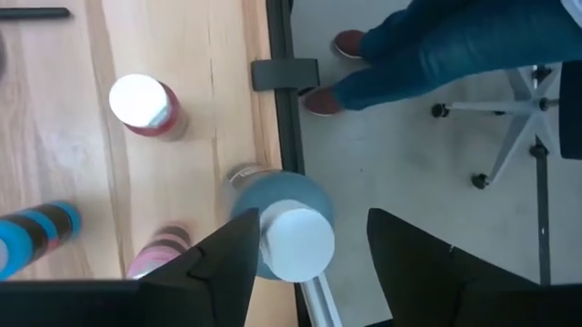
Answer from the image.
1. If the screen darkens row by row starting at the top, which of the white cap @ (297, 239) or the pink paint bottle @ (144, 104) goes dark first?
the pink paint bottle
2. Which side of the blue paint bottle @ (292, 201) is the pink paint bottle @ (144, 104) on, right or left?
left
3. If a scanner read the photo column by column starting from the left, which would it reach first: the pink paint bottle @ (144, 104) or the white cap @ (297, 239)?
the pink paint bottle
